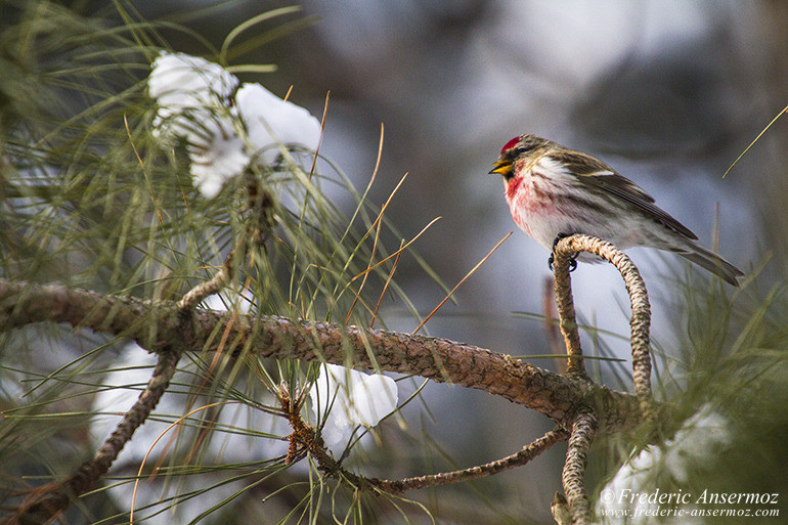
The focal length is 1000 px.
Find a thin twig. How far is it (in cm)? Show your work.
Location: (478, 469)
Endpoints: (374, 485), (568, 434)
Apparent span = sqrt((568 - 374)**2 + (485 - 434)**2) = 201 px
True span ~ 9.5 cm
Distance = focal length * true span / apparent span = 1000 * 9.5 / 201 = 47.3 cm
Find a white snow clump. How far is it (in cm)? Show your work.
Location: (223, 119)
Endpoints: (147, 86), (315, 149)
Apparent span = sqrt((315 - 147)**2 + (149 - 86)**2) = 179 px
True span ~ 7.6 cm
Distance = focal length * true span / apparent span = 1000 * 7.6 / 179 = 42.5 cm
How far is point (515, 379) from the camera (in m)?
0.486
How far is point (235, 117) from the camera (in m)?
0.419
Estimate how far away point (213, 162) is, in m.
0.422
